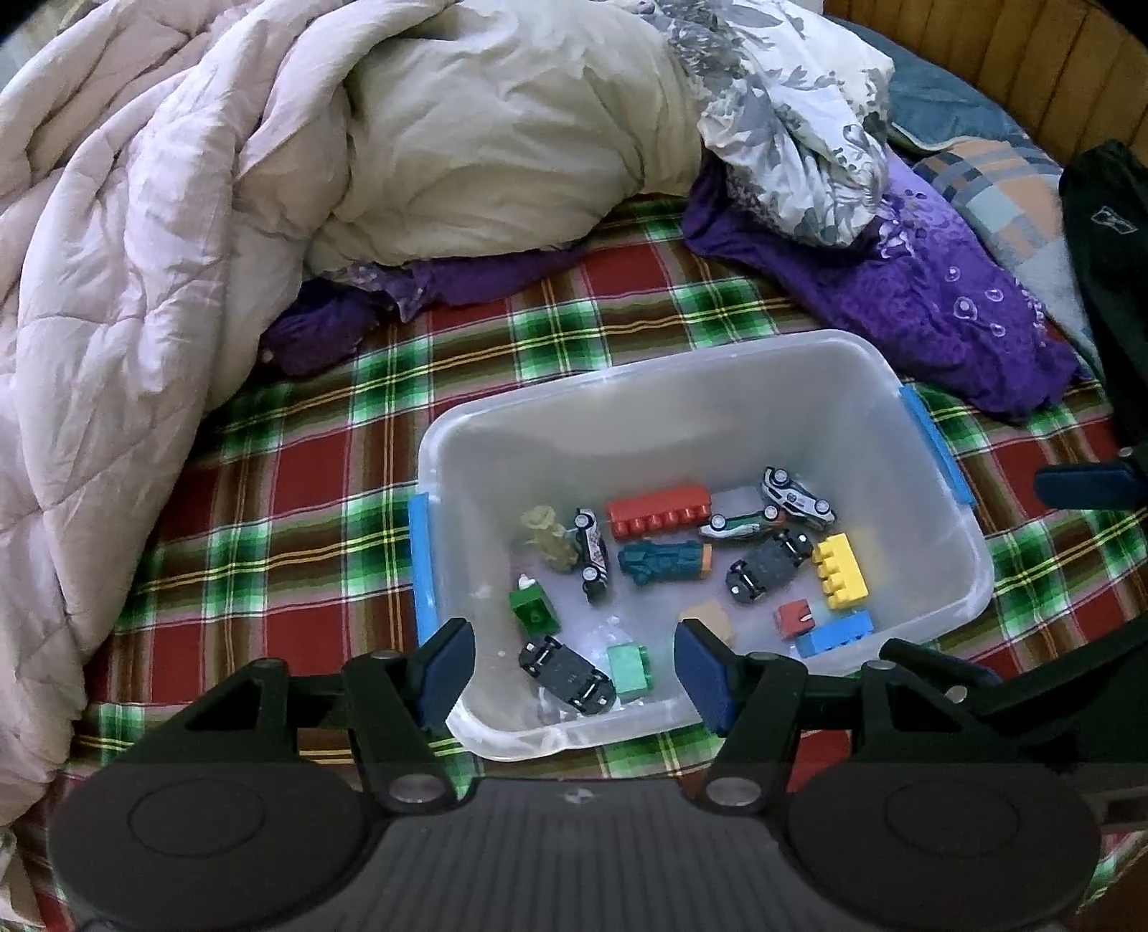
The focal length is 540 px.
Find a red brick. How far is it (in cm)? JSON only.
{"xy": [659, 511], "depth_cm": 37.2}
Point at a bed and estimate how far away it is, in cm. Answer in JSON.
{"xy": [288, 517], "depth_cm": 43.4}
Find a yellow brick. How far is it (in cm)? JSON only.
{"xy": [841, 571], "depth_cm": 33.6}
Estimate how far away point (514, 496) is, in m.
0.344
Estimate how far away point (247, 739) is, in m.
0.063
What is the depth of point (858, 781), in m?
0.056
